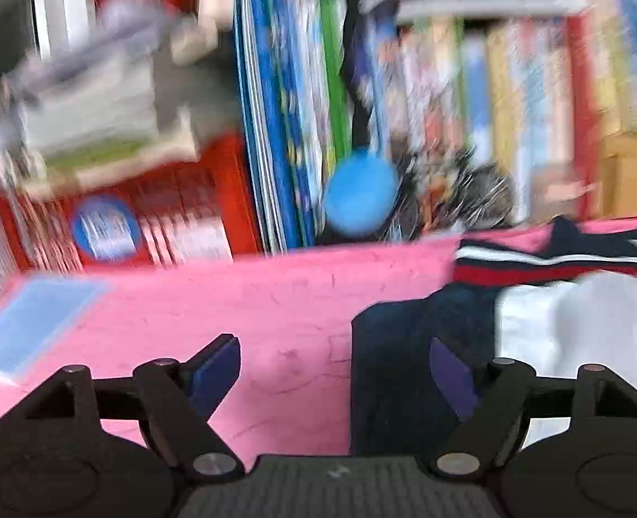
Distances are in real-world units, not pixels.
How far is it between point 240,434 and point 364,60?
332 mm

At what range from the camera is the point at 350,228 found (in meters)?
0.38

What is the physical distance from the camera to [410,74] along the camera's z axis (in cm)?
36.9

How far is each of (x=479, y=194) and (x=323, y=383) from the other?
0.28 m

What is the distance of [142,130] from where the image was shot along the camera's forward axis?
0.31 m

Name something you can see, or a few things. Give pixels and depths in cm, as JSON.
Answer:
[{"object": "navy sleeve", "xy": [395, 372], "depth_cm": 21.1}, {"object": "blue ball", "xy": [359, 199], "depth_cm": 37.0}, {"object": "red crate", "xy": [145, 221], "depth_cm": 41.5}, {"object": "light blue card", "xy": [24, 321], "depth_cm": 36.5}, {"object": "pink cloth", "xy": [201, 310], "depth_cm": 34.2}]

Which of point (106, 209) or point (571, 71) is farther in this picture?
point (106, 209)

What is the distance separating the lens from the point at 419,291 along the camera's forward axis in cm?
31.9

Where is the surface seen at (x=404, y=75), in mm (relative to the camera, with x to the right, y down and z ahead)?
(83, -178, 369)

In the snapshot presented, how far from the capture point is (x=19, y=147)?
0.37m

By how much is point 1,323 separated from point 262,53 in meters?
0.41

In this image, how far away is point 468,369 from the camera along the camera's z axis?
104mm

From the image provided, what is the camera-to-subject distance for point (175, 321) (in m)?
0.33

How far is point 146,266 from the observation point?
43.5 centimetres

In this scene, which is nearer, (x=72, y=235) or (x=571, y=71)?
(x=571, y=71)

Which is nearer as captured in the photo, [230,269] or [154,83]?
[154,83]

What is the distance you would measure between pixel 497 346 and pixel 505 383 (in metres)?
0.12

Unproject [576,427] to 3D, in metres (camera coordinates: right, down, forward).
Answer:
(0.047, 0.032, 0.062)
